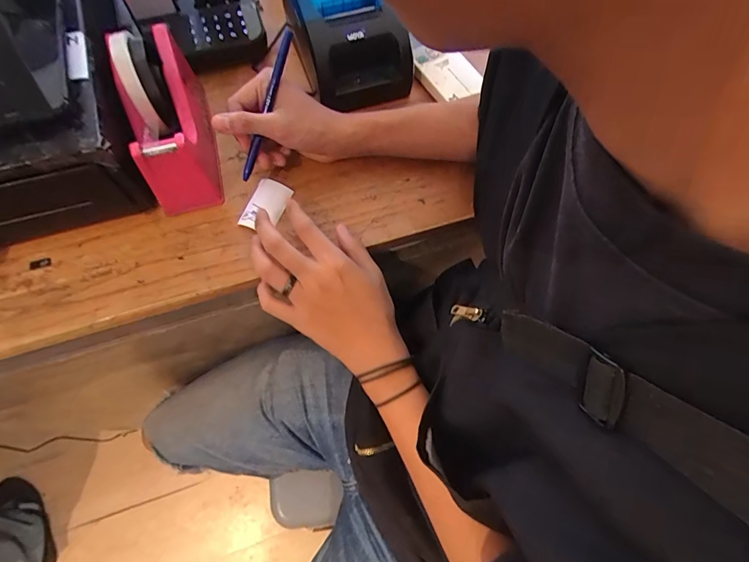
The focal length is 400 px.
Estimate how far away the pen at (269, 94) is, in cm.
36.4
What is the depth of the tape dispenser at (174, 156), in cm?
37.0
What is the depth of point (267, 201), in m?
0.401
